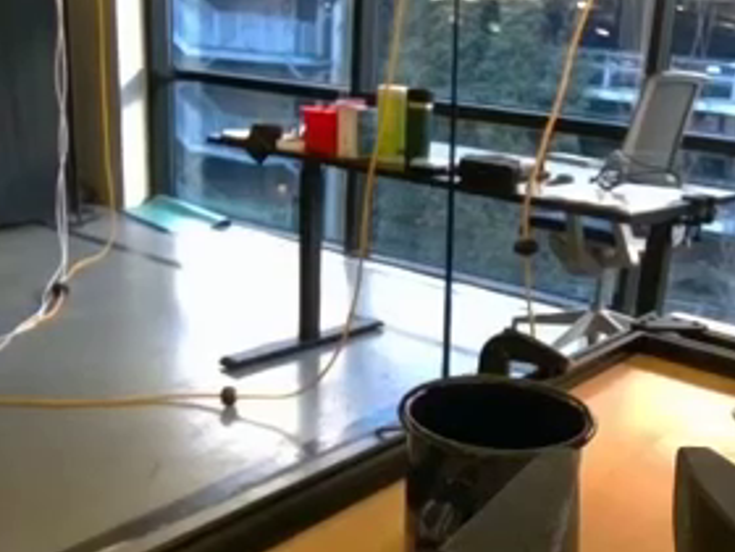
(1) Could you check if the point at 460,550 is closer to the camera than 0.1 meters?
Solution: yes
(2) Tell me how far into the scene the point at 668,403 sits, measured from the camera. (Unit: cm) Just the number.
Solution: 68.5
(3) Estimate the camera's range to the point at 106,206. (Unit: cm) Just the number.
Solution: 454.6
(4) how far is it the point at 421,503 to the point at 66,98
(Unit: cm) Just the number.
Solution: 421.7
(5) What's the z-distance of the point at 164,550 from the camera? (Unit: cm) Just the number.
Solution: 42.6
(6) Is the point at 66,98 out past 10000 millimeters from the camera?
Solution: no
